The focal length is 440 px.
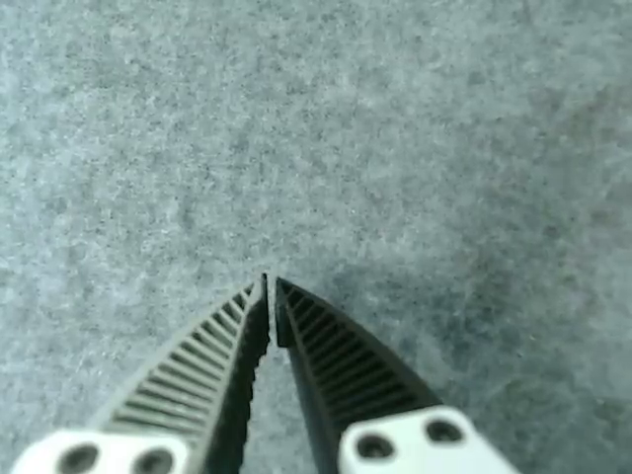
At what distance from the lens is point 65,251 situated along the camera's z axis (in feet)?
0.53

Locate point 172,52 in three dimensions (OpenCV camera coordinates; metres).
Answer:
(-0.054, -0.069, 0.169)

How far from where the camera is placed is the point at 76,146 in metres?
0.17

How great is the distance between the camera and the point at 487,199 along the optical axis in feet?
0.49

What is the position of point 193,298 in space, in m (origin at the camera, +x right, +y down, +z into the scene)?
(-0.042, 0.021, 0.153)

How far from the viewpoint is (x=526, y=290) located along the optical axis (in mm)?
144

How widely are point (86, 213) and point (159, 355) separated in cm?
9.3

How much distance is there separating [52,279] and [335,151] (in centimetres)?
11.0

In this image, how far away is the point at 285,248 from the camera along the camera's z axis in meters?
0.15

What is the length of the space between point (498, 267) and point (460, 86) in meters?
0.06

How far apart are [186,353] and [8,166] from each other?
12.6cm

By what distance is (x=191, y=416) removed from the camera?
78 millimetres

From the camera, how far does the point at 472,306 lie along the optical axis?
5.68 inches

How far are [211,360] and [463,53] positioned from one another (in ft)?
0.44

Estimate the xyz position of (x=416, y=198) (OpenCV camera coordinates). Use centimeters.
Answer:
(3.4, -1.3, 15.2)

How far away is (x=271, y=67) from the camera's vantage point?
16.4 cm

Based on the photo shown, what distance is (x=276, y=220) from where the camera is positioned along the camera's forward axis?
0.15 metres

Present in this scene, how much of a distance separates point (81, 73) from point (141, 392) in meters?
0.14
